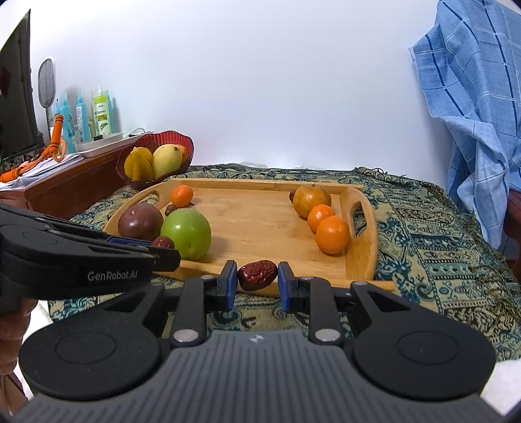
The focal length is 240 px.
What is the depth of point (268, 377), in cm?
4.3
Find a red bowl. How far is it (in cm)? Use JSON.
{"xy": [160, 138], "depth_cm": 68.4}
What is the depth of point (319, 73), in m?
0.60
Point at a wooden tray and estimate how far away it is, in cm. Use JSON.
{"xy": [254, 221], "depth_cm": 34.8}
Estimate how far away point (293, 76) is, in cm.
62.5
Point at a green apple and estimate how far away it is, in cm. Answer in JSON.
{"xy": [185, 225], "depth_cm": 24.6}
